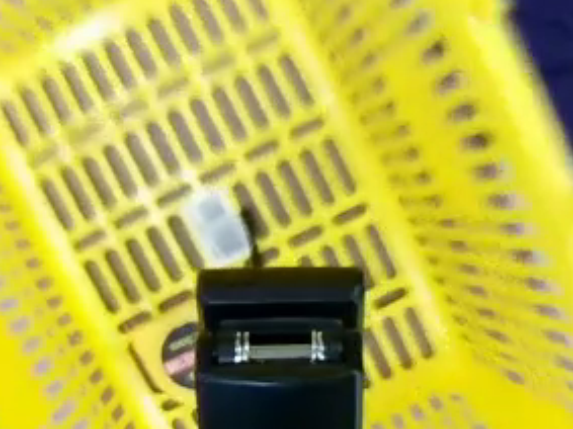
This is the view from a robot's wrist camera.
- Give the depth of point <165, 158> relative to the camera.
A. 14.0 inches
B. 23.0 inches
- A. 14.0 inches
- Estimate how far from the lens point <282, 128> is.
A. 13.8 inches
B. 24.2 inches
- A. 13.8 inches
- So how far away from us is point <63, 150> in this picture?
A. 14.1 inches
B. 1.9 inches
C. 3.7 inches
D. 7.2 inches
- A. 14.1 inches
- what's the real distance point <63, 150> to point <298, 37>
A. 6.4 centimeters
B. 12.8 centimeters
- B. 12.8 centimeters
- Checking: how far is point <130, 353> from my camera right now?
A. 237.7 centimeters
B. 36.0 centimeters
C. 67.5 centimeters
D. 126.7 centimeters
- B. 36.0 centimeters
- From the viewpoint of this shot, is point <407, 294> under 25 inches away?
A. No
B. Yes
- B. Yes
